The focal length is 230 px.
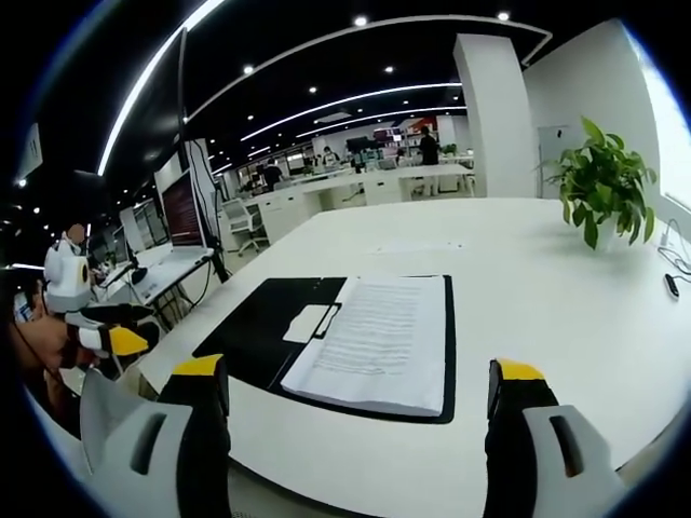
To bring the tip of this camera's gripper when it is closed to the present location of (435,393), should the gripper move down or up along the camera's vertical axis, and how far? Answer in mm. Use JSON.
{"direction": "down", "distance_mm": 88}

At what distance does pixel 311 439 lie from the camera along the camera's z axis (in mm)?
207

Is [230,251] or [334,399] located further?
[230,251]

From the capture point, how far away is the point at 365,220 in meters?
0.953

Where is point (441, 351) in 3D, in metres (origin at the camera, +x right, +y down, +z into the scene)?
(0.119, 0.118, 0.282)

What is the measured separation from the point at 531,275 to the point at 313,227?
880 mm

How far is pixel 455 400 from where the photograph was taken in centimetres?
21.7

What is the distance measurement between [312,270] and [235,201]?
3.052 m

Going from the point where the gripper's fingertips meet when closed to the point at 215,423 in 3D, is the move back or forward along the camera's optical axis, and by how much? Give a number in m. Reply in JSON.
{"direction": "back", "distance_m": 0.068}

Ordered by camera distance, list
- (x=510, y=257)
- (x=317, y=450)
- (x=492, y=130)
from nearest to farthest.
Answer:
(x=317, y=450), (x=510, y=257), (x=492, y=130)

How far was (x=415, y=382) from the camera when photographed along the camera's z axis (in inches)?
9.66

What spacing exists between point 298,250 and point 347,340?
0.503 meters

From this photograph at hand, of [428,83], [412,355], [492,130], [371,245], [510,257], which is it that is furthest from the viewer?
[428,83]

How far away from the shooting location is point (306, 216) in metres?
2.736

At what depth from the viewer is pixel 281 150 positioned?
5.491 m

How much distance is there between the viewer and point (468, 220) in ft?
2.399

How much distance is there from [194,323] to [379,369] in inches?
19.61

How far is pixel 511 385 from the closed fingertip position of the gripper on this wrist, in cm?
8.4

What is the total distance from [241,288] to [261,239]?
9.353 ft

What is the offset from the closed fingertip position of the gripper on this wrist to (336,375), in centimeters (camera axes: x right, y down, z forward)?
(-2.8, 8.7, 15.7)

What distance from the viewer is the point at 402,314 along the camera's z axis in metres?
0.372

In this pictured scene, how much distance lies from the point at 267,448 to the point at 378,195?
2447mm

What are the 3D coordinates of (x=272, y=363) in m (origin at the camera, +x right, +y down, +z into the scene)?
(-0.134, 0.160, 0.332)

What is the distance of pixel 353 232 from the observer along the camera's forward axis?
83.6cm

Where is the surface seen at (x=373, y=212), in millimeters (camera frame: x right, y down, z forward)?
(88, -251, 1056)

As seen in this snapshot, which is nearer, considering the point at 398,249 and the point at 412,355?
the point at 412,355
